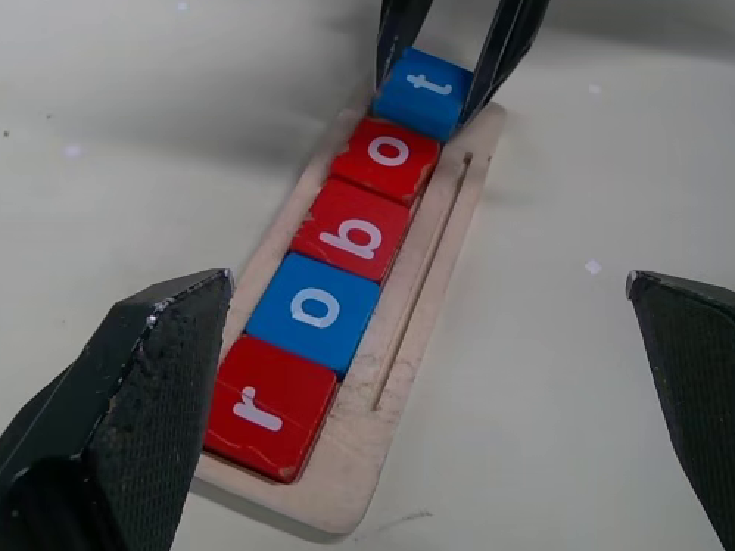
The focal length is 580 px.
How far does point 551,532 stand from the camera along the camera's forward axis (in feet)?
0.47

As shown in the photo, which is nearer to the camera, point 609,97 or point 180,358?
point 180,358

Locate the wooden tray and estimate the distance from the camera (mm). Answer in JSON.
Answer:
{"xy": [414, 336], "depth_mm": 167}

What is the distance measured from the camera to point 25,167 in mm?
183

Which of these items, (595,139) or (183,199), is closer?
(183,199)

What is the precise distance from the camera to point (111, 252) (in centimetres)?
17.1

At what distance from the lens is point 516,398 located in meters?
0.16

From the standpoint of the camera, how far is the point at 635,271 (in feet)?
0.32

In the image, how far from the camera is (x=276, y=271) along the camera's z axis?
0.17m

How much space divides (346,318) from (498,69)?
0.332ft

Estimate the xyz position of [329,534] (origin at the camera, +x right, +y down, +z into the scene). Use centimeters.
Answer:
(-0.9, 6.2, 14.1)

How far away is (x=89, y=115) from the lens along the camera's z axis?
0.20 m

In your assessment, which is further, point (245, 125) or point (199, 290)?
point (245, 125)

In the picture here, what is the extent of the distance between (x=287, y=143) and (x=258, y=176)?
0.02 metres

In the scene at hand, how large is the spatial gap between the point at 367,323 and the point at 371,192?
48mm

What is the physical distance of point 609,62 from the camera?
9.60 inches

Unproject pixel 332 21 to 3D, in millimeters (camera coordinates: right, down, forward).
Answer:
(-15, -106, 236)

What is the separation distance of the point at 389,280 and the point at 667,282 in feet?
0.31
